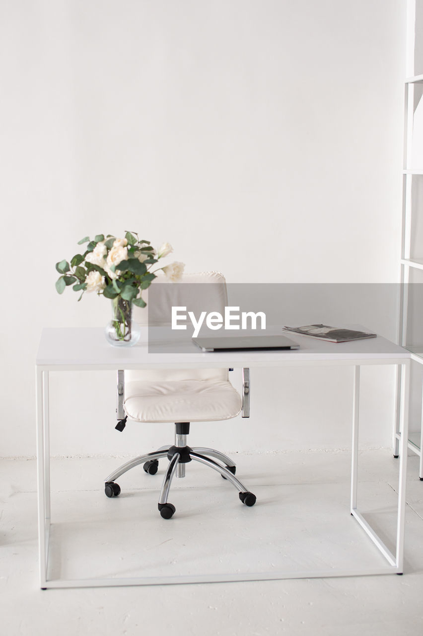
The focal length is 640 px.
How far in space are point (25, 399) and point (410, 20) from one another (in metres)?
2.82

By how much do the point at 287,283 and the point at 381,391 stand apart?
83 centimetres

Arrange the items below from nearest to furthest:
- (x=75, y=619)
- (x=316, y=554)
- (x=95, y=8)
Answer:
(x=75, y=619) < (x=316, y=554) < (x=95, y=8)

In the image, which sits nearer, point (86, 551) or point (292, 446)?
point (86, 551)

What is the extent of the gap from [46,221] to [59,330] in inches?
32.2

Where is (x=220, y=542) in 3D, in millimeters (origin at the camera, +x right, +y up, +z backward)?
(35, -900, -2576)

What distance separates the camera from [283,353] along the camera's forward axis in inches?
90.7

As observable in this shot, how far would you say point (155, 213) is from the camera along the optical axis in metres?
3.35

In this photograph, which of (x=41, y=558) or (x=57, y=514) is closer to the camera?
(x=41, y=558)

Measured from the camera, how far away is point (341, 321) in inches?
139

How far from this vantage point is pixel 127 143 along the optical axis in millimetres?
3279

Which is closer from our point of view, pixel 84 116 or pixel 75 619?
pixel 75 619

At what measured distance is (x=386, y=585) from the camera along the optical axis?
229cm

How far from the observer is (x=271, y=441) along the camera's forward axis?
3.57m

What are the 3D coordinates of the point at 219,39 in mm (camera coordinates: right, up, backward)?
(39, 1406, -3248)

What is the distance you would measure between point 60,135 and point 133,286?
4.40 ft

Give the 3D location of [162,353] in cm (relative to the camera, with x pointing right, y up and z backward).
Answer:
(-18, -13, -231)

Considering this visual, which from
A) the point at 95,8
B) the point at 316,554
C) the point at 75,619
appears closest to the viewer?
the point at 75,619

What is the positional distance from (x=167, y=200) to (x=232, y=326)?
2.81 ft

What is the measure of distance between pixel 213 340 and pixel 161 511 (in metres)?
0.82

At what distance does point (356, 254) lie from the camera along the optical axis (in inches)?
138

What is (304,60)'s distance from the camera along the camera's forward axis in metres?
3.31

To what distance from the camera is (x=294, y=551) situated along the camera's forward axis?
2.51 m
